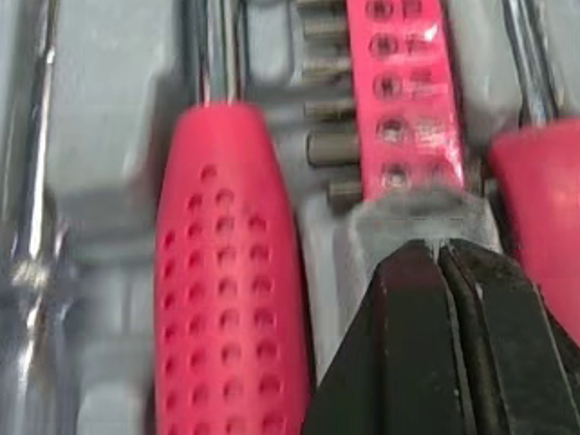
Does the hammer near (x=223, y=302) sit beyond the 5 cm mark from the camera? Yes
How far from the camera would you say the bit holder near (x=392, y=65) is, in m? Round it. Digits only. 0.11
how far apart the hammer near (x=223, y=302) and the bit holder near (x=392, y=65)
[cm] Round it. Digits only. 5
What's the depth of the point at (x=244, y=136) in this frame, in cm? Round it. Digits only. 11
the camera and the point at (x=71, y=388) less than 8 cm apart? No
